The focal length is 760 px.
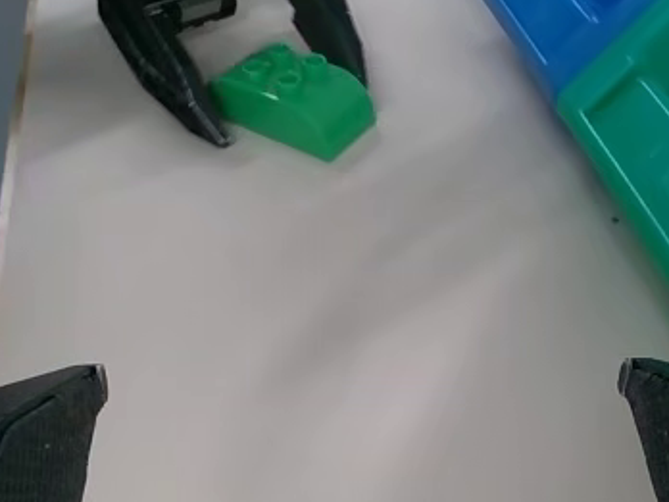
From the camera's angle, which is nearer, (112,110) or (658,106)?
(658,106)

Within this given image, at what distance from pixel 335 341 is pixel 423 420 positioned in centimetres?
3.7

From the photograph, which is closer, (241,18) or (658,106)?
(658,106)

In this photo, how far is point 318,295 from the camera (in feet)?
0.767

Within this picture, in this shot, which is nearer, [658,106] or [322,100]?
[658,106]

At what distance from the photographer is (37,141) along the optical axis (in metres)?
0.293

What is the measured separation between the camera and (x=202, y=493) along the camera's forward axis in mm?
183

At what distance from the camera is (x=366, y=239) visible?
0.827 feet

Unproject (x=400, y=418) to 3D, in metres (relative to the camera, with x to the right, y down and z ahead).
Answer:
(0.018, 0.044, 0.199)

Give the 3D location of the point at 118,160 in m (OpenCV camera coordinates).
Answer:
(-0.080, -0.033, 0.284)

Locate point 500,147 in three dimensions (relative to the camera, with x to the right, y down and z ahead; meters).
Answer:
(0.062, -0.038, 0.287)

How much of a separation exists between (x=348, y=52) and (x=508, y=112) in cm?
6.7

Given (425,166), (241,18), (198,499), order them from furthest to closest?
(241,18) → (425,166) → (198,499)

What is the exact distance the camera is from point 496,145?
0.289 meters

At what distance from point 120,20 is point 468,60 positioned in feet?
0.468

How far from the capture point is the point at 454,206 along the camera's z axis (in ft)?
0.864

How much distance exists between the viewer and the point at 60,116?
30.4 centimetres

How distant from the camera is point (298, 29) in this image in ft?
1.098

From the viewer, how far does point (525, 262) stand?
24.1cm

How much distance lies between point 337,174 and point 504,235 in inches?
2.56

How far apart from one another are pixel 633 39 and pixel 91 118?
198 millimetres

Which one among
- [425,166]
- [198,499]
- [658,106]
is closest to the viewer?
[198,499]

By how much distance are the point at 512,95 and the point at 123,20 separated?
6.07 inches
